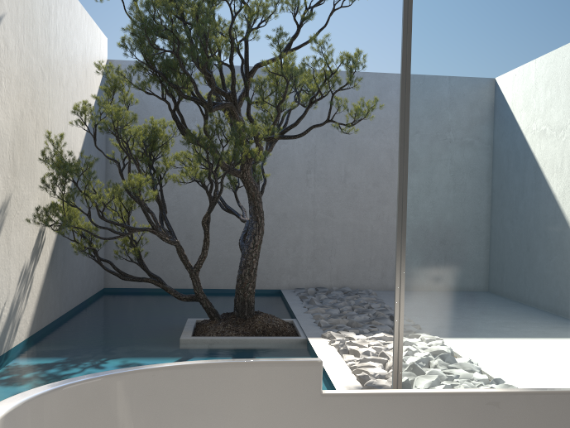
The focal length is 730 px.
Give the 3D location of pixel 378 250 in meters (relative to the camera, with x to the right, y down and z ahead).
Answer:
(1.19, 0.46, 9.25)

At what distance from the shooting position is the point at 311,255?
919cm

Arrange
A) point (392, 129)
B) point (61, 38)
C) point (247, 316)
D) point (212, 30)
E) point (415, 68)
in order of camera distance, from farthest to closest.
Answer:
point (392, 129) > point (61, 38) > point (247, 316) > point (212, 30) > point (415, 68)

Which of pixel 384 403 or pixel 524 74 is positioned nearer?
pixel 384 403

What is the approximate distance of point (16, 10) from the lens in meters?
5.28

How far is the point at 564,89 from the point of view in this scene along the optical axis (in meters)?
3.36

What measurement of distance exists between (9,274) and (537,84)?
3736mm

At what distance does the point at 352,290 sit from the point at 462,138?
5.94 metres

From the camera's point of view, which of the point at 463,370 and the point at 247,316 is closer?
the point at 463,370

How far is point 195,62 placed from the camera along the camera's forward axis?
5003mm

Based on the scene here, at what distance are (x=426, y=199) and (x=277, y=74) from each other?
7.27 ft

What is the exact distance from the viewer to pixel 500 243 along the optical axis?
3352 mm

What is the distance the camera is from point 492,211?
3.35 meters

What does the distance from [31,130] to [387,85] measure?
4.88 m

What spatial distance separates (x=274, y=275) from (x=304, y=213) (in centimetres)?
87

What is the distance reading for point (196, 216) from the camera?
9.08 meters

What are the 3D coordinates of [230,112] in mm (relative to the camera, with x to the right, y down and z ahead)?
(-452, -847, 6168)

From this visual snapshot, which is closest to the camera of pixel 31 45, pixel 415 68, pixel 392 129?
pixel 415 68

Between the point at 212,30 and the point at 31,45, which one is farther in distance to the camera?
the point at 31,45

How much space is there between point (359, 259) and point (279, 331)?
3.37 m

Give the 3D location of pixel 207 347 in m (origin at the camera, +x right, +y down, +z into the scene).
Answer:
(-0.60, 1.03, 5.65)

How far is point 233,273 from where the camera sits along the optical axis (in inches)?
359

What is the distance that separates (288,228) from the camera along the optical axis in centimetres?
916
